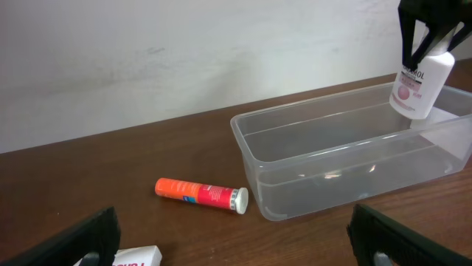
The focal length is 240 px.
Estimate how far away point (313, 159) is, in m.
0.264
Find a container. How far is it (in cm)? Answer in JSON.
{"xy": [335, 151], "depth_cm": 26.4}
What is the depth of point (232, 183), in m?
0.376
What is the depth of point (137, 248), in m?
0.263
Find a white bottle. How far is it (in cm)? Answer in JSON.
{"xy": [418, 84], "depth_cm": 31.0}
